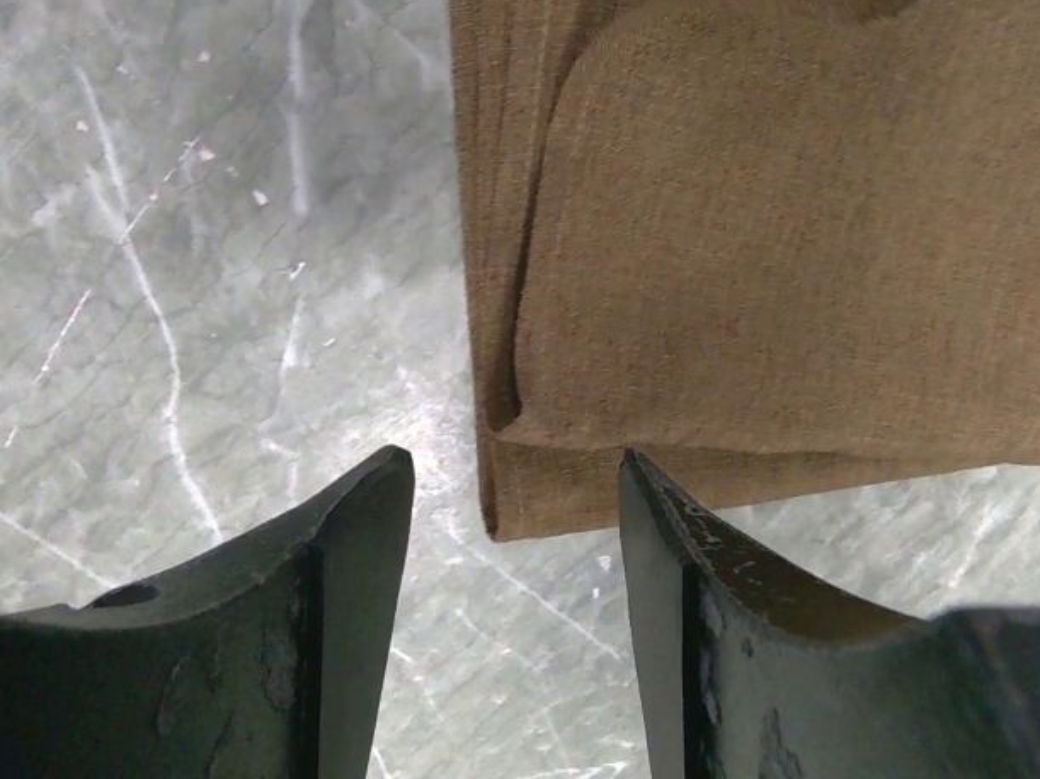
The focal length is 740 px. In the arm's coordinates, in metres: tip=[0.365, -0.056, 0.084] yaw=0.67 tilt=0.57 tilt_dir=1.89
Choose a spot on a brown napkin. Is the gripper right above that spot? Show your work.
Brown napkin: at (843, 176)
Going straight down, the gripper lands at: (468, 349)
Error right in the picture ~ 0.116 m
Error up in the picture ~ 0.048 m
Picture right, in the arm's axes = (cos(yaw), sin(yaw)) = (cos(0.67), sin(0.67)) = (0.784, 0.621)
Picture up, in the arm's axes = (-sin(yaw), cos(yaw)) = (-0.621, 0.784)
Move = error right * picture right + error up * picture up = 0.116 * (0.784, 0.621) + 0.048 * (-0.621, 0.784) = (0.061, 0.110) m
New position = tip + move = (0.365, -0.056) + (0.061, 0.110) = (0.426, 0.054) m
Distance to move = sqrt(0.061**2 + 0.110**2) = 0.126 m
Lined up (within 0.02 m)? 0.126 >= 0.02, so no
